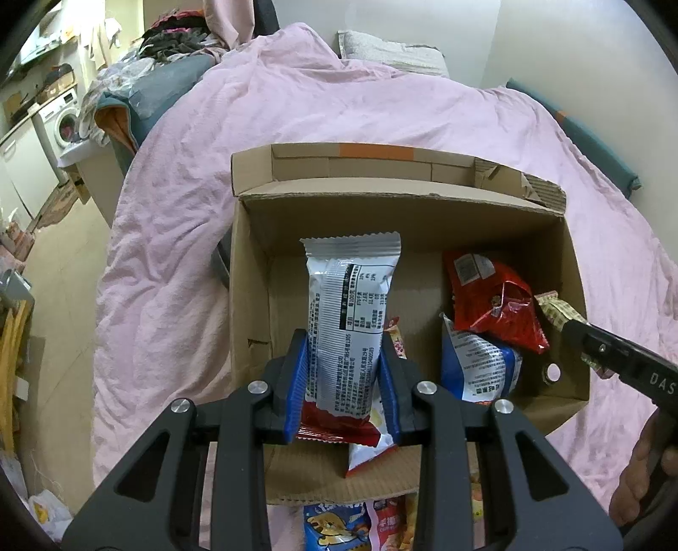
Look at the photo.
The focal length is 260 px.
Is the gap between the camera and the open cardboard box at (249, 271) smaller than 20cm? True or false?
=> True.
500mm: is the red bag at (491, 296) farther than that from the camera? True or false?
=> False.
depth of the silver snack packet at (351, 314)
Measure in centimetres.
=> ~10.4cm.
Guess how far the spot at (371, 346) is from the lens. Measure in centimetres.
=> ~10.1cm.
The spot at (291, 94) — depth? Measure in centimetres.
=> ~55.0cm.
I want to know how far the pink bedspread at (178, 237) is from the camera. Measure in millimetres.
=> ~287mm.
